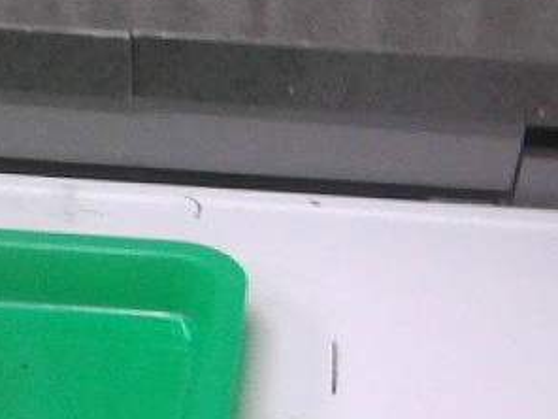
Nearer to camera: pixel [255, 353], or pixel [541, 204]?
Should be pixel [255, 353].
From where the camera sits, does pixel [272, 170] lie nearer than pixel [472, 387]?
no
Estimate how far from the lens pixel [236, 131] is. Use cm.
I'd say 55 cm.
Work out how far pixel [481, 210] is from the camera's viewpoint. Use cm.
I'd say 56 cm.
